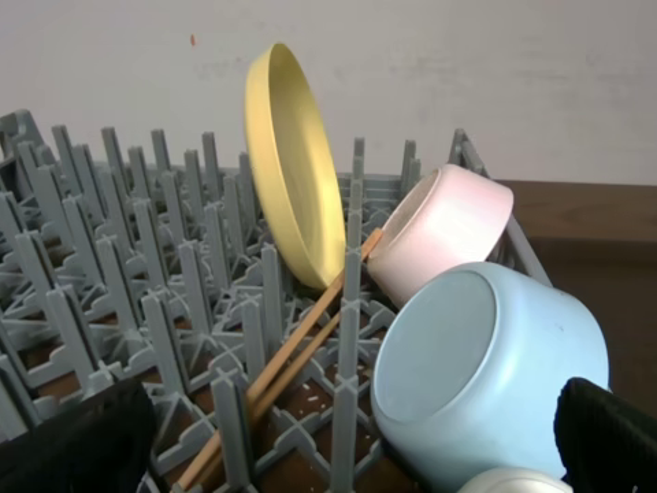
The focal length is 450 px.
Prompt: Find the real distance, not the image one, between the point at (71, 245) and the point at (207, 307). Tell me briefly.
Response: Around 18.6 centimeters.

Prompt: depth from camera for the point at (545, 330)
Tell me briefly.
Response: Somewhere near 17.6 centimeters.

Prompt: How far off is the point at (207, 307) from whoever took this picture? Tell me briefly.
Response: Somewhere near 31.8 centimeters.

